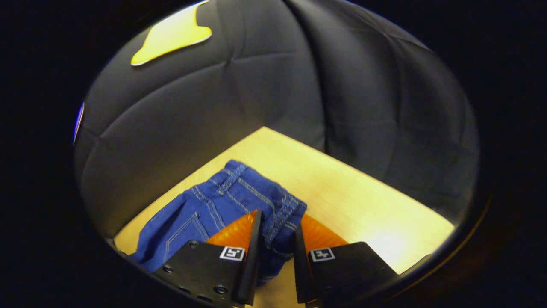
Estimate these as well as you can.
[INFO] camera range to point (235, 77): 228 mm.
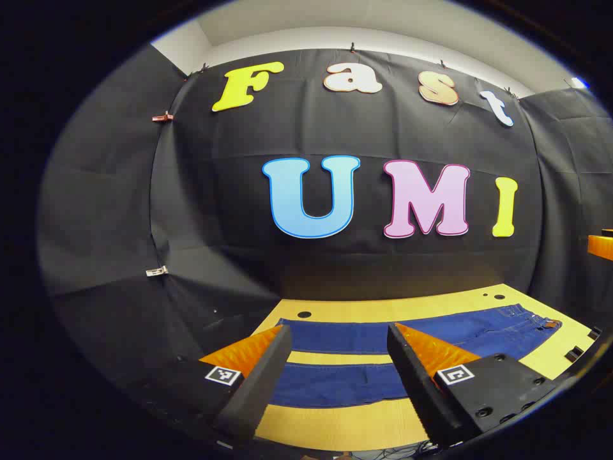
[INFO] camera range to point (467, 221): 618 mm.
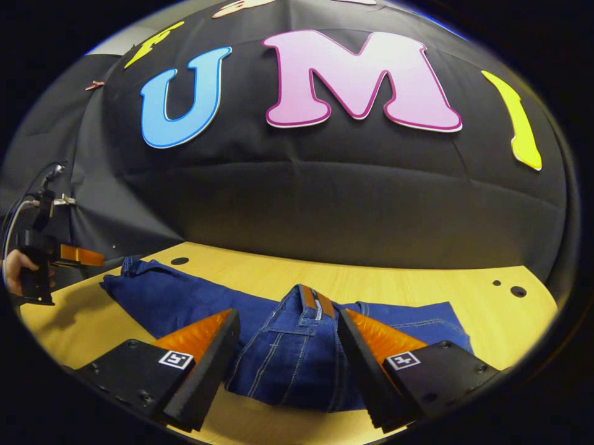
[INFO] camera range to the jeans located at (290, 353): 165 mm.
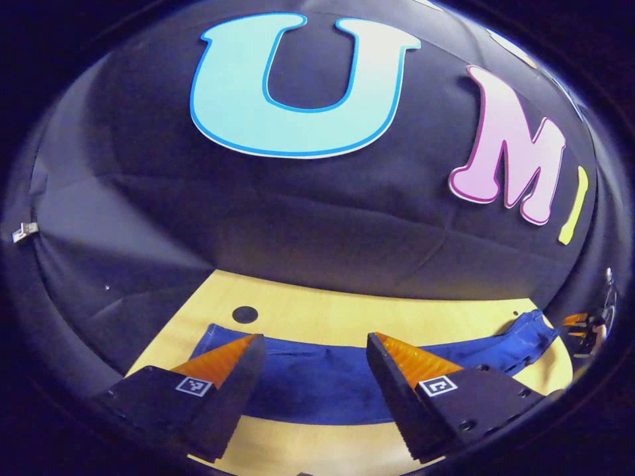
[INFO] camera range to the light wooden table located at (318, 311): 430 mm.
